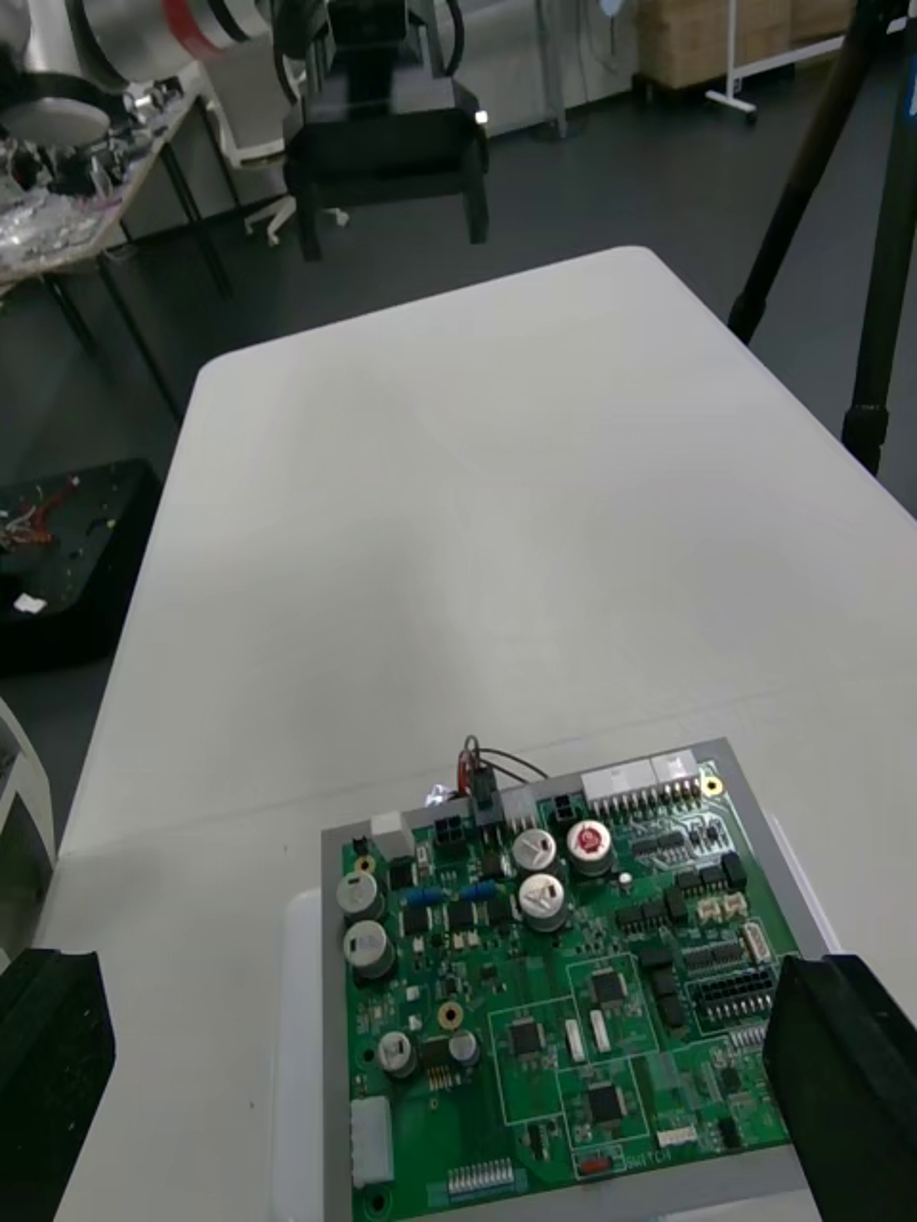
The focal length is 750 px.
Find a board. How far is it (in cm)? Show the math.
Position in the image: (650, 1012)
Endpoints: (349, 1025), (792, 939)
Size in the image = sqrt((792 - 349)**2 + (1025 - 939)**2) = 451 px
Physical size ~ 17.0 cm
Distance from the camera = focal length * physical size / size in the image = 750 * 17.0 / 451 = 28.3 cm
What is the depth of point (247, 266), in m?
3.862
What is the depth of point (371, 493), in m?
0.812
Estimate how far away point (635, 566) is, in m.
0.643
